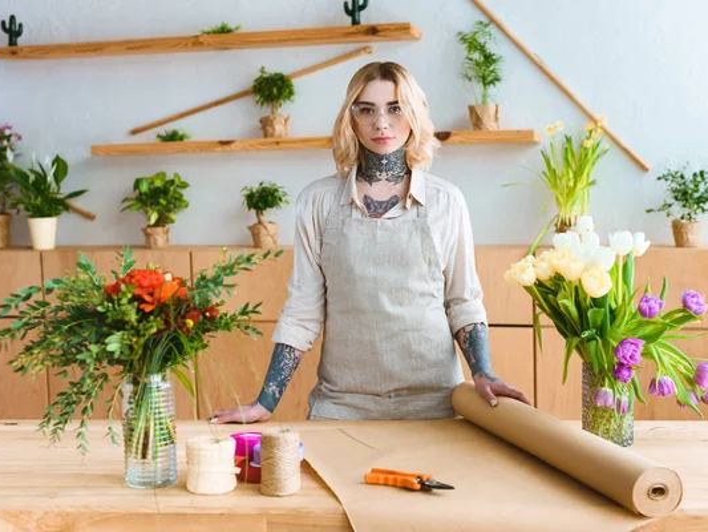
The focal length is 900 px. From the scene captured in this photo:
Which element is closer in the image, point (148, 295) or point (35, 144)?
point (148, 295)

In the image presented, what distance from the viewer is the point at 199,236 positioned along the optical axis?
172 inches

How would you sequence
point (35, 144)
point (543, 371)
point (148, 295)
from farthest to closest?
point (35, 144), point (543, 371), point (148, 295)

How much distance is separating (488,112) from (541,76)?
326mm

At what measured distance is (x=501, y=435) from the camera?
187 cm

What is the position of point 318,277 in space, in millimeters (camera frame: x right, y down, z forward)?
(-97, 30, 2439)

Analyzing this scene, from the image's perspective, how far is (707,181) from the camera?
12.7 feet

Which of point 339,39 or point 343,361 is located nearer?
point 343,361

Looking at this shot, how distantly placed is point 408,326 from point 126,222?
2.44 m

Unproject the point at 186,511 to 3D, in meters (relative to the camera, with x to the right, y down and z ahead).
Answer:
(-0.29, 0.43, 1.57)

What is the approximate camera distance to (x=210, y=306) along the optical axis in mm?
1697

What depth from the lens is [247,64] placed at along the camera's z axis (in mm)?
4255

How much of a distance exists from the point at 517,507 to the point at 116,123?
3.39 m

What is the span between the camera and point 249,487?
5.50 feet

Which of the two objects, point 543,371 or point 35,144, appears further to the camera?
point 35,144

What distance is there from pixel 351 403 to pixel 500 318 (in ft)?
5.10

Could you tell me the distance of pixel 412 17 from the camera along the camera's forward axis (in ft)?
13.4

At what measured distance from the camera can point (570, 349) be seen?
1.88m

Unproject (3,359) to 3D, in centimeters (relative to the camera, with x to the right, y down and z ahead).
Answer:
(-163, 44, 422)

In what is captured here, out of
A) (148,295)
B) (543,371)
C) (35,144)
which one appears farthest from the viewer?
(35,144)

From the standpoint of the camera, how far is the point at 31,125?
446cm

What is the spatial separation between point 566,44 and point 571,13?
5.3 inches

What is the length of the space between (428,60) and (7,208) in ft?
7.17
